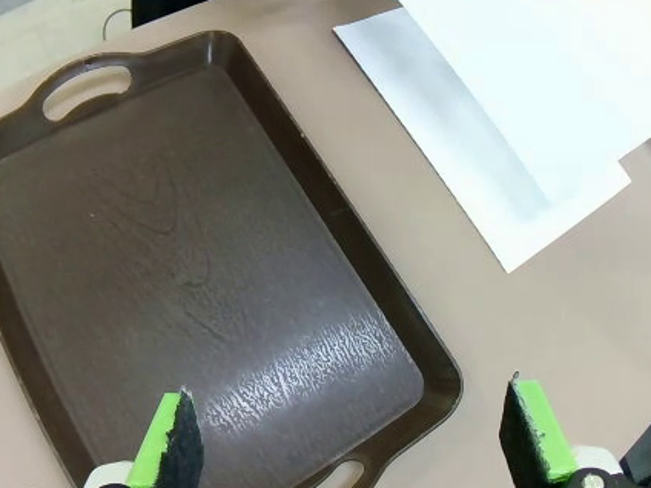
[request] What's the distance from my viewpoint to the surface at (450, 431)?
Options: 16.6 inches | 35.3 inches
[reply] 16.6 inches
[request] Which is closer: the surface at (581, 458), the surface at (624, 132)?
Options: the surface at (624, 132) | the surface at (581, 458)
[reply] the surface at (581, 458)
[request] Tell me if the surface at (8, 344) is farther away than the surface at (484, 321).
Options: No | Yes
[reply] No
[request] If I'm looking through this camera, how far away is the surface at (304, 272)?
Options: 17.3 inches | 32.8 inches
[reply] 17.3 inches
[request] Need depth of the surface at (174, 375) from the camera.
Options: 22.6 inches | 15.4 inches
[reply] 15.4 inches
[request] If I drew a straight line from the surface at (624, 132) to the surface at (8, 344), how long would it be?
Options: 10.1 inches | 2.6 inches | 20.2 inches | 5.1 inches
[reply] 20.2 inches
